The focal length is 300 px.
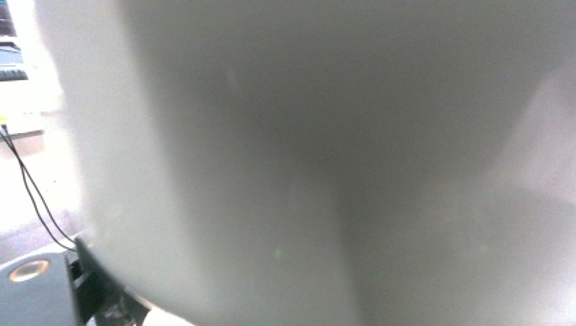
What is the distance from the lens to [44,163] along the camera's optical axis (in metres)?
1.154

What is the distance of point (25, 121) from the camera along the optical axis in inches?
41.15

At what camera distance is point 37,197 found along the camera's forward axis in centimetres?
117.4

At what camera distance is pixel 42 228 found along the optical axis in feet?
4.075

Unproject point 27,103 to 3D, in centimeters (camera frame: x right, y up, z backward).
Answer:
(-92.6, 21.1, -104.1)

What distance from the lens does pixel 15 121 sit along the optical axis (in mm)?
1020

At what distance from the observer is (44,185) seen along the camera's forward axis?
1.180m

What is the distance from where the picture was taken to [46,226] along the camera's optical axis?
4.070 feet

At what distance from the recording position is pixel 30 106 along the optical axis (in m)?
1.050

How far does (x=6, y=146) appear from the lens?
1.025 meters
